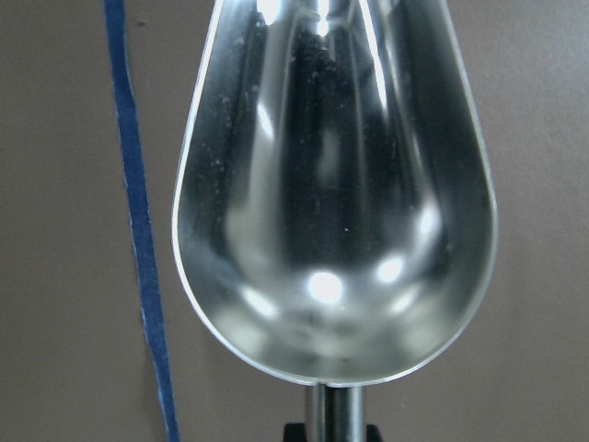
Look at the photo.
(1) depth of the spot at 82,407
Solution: Approximately 0.217 m.
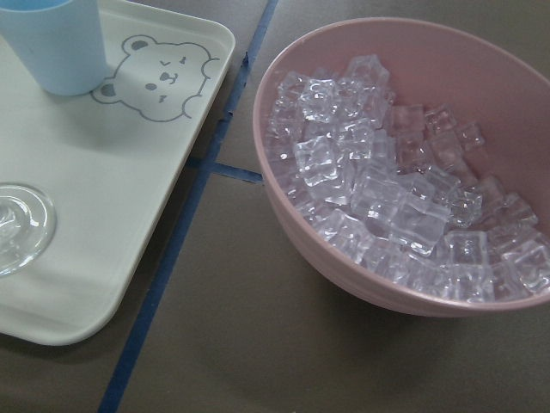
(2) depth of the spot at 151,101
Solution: Approximately 0.334 m.
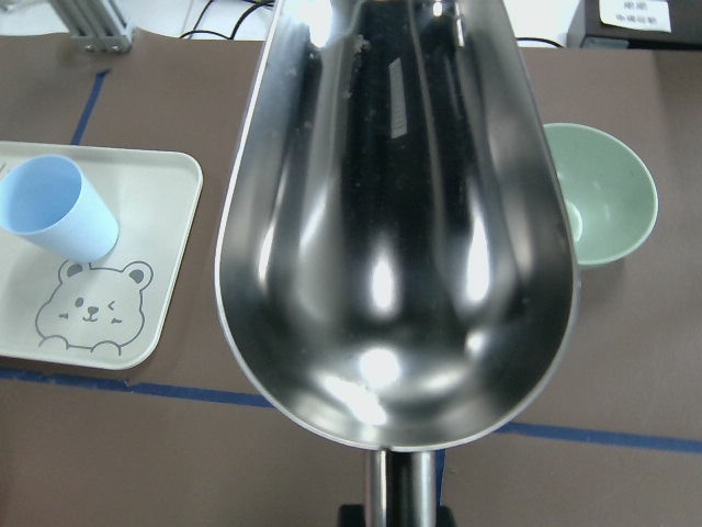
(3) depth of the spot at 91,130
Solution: Approximately 0.547 m.
